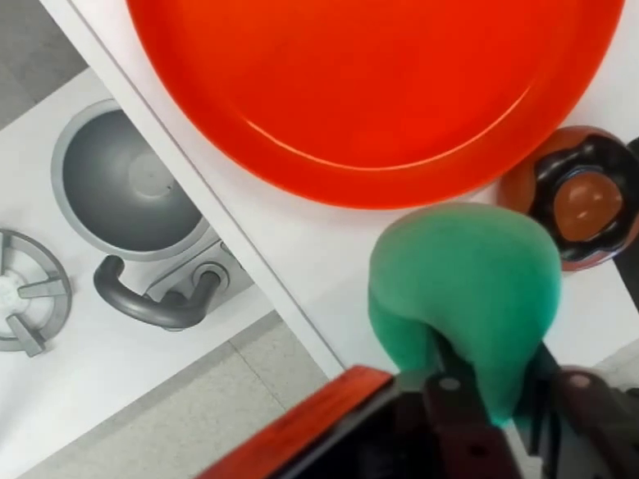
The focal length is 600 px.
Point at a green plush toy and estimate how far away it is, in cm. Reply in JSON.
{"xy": [465, 265], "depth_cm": 15.1}
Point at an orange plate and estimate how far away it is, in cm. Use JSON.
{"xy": [377, 101], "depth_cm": 24.3}
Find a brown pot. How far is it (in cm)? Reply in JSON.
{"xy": [578, 185], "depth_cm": 23.9}
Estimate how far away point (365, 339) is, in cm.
27.9
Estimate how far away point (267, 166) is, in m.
0.236
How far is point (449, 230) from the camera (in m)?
0.157
